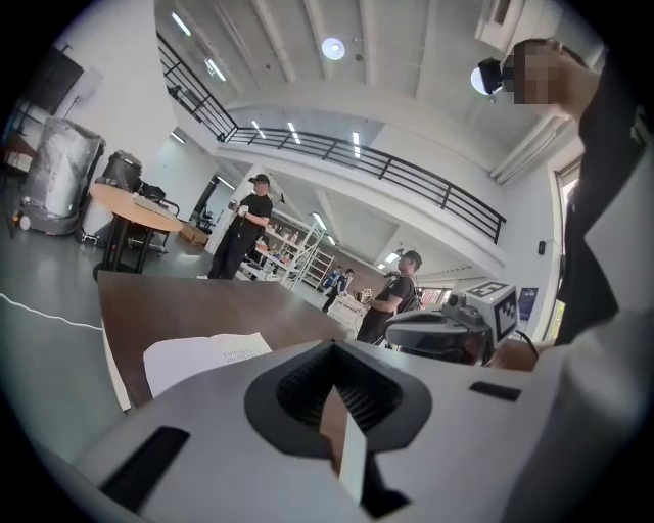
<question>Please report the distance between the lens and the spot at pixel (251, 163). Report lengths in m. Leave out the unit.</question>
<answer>3.13</answer>
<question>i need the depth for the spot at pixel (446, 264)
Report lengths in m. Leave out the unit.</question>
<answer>3.31</answer>
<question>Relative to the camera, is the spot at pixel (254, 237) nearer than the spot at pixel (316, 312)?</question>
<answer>no</answer>
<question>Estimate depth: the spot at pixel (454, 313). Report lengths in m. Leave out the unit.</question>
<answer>0.20</answer>
